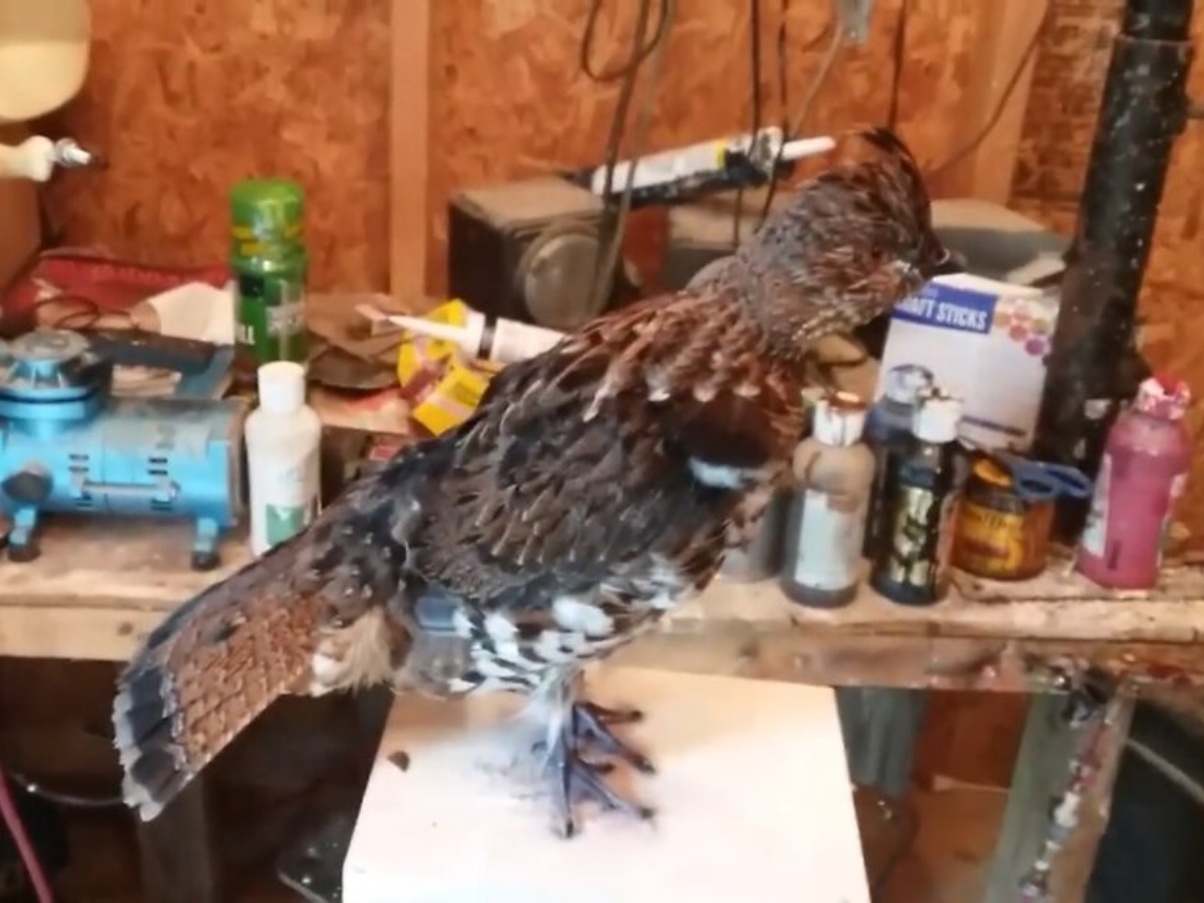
(1) Looking at the picture, what's the actual width of the craft sticks box near (985,322)?
A. 0.20 m B. 0.10 m
Solution: B. 0.10 m
(2) From the image, estimate how long the craft sticks box near (985,322) really is.
A. 0.07 m B. 0.14 m C. 0.31 m
Solution: B. 0.14 m
(3) I'd like to know the distance between the craft sticks box near (985,322) and the compressor motor near (72,427).
A. 0.54 m B. 0.29 m C. 1.02 m
Solution: A. 0.54 m
